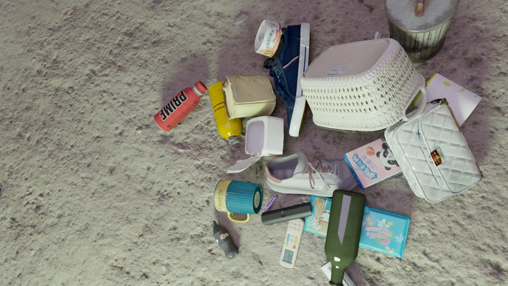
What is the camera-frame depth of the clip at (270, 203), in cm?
93.9
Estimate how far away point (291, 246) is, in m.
0.90
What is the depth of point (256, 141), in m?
0.86
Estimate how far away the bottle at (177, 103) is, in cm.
105.3
